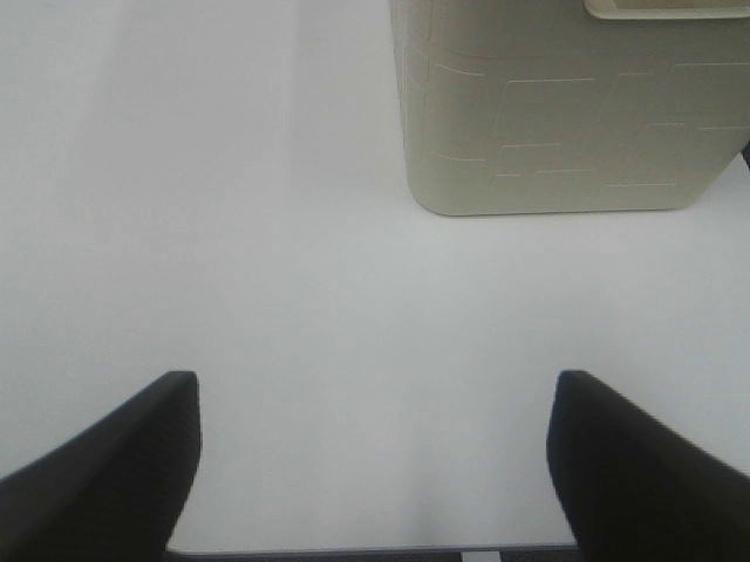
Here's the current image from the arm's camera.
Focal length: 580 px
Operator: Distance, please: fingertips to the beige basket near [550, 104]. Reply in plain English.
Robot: Straight-line range from the fingertips to the beige basket near [550, 104]: 25.0 centimeters.
